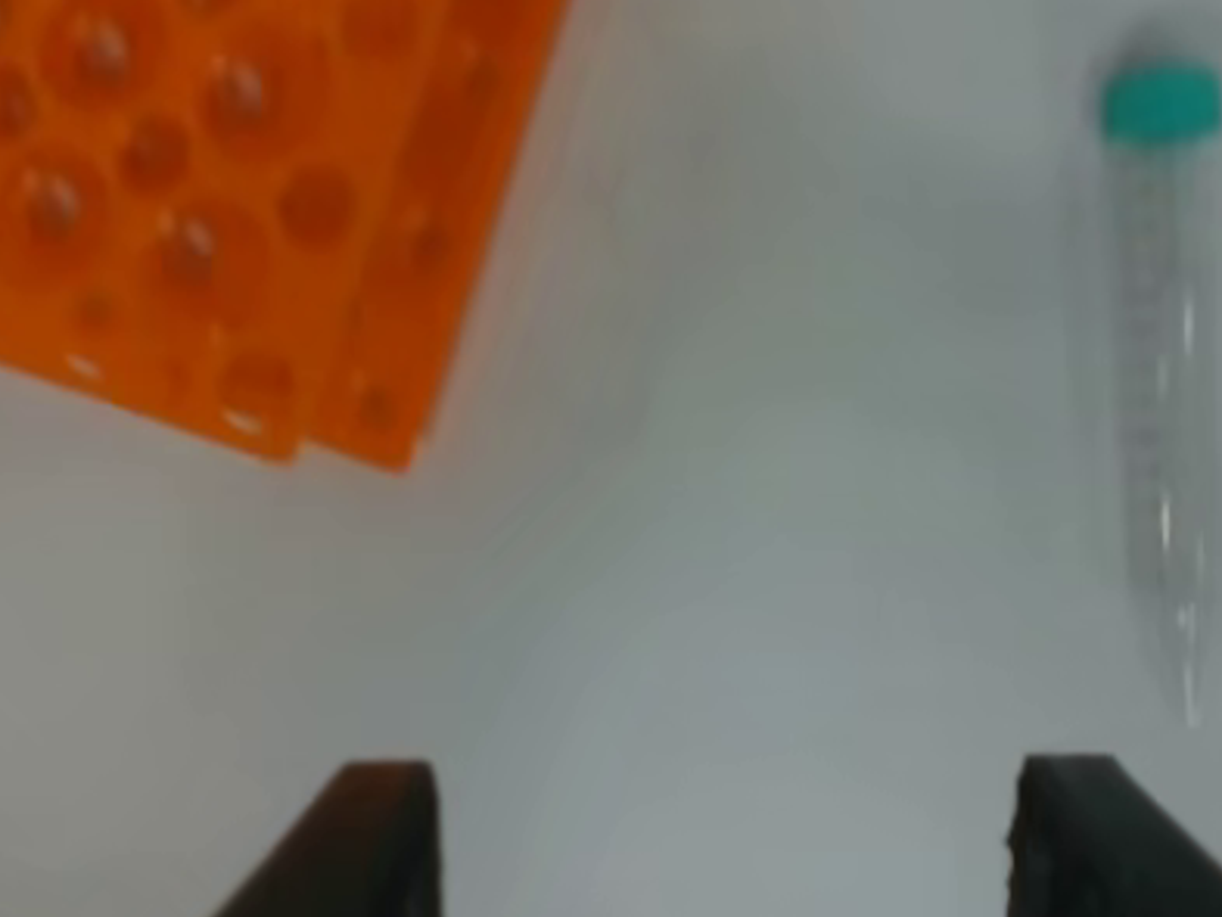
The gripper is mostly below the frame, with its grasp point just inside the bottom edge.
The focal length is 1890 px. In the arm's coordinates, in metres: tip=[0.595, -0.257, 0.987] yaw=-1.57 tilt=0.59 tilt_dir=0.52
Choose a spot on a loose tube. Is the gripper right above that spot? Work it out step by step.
Loose tube: at (1173, 408)
Going straight down, the gripper lands at: (1051, 708)
Error right in the image ≈ 0.023 m
Error up in the image ≈ 0.055 m
Image right, in the arm's axes = (cos(yaw), sin(yaw)) = (cos(-1.57), sin(-1.57)) = (0.001, -1.000)
Image up, in the arm's axes = (-sin(yaw), cos(yaw)) = (1.000, 0.001)
Move = error right * image right + error up * image up = 0.023 * (0.001, -1.000) + 0.055 * (1.000, 0.001) = (0.055, -0.023) m
Target = tip + move = (0.595, -0.257) + (0.055, -0.023) = (0.650, -0.280) m
Distance to move = sqrt(0.055^2 + (-0.023)^2) = 0.060 m
Lined up (within 0.02 m)? 0.060 >= 0.02, so no
